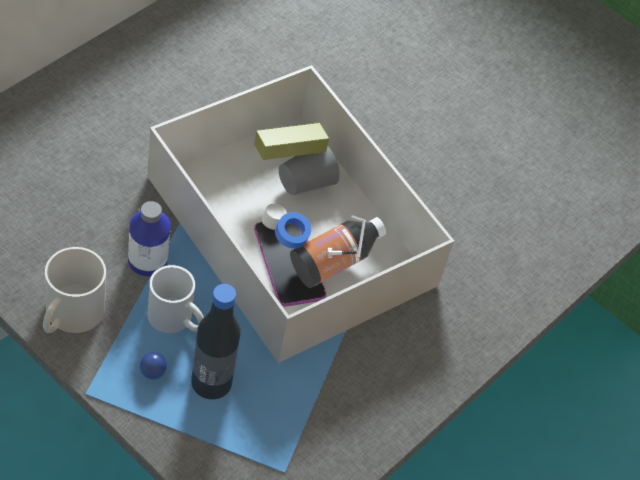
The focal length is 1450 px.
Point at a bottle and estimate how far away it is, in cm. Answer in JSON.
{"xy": [216, 346], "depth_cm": 199.2}
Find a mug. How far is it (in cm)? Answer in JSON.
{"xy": [74, 280], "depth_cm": 218.0}
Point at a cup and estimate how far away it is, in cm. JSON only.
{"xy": [309, 172], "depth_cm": 230.0}
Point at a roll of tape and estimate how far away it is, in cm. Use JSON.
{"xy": [297, 221], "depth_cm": 220.9}
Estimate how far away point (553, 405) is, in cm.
304.6
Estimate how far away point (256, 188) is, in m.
2.35
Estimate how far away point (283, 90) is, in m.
2.36
